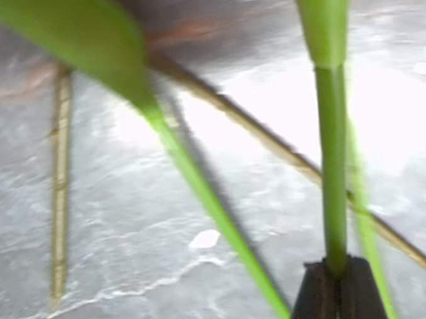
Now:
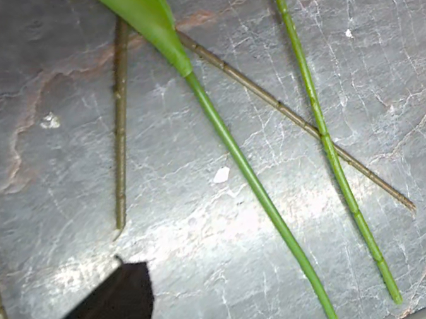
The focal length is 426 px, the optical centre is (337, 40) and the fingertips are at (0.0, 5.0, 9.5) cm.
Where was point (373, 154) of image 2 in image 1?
[422, 227]
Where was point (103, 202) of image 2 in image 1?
[37, 260]
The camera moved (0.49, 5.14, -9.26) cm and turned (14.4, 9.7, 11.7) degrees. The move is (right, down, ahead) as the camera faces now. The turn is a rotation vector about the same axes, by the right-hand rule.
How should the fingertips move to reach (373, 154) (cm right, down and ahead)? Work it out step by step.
In image 1: (422, 227)
Lens distortion: small
Corrected for the turn = (422, 227) rotated by (-14.4, -9.7, -11.7) degrees = (408, 347)
Parallax in y = 347 - 154 = 193 px
Pixels from centre = 347 - 40 = 307 px
Depth = (focal length * move down - pixels from centre * move ahead) / parallax = (426 * 5.14 - 307 * (-9.26)) / 193 = (2189.64 - (-2842.82)) / 193 = 5032.46 / 193 = 26.1 cm
Right of the camera: about 2.2 cm
Down from the camera: about 6.5 cm
From the fingertips = (right, down, depth) - fingertips = (2.2, 6.5, 26.1) - (0.0, 5.0, 9.5) = (2.2, 1.5, 16.6) cm
Would closing now pinch that exact spot? no
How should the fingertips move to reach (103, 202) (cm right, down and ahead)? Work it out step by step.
In image 1: (37, 260)
Lens distortion: small
Corrected for the turn = (37, 260) rotated by (-14.4, -9.7, -11.7) degrees = (-91, 573)
Parallax in y = 573 - 202 = 371 px
Pixels from centre = 573 - 40 = 533 px
Depth = (focal length * move down - pixels from centre * move ahead) / parallax = (426 * 5.14 - 533 * (-9.26)) / 371 = (2189.64 - (-4935.58)) / 371 = 7125.22 / 371 = 19.2 cm
Right of the camera: about -10.5 cm
Down from the camera: about 6.9 cm
From the fingertips = (right, down, depth) - fingertips = (-10.5, 6.9, 19.2) - (0.0, 5.0, 9.5) = (-10.5, 1.9, 9.7) cm
Would closing now pinch that exact spot? no
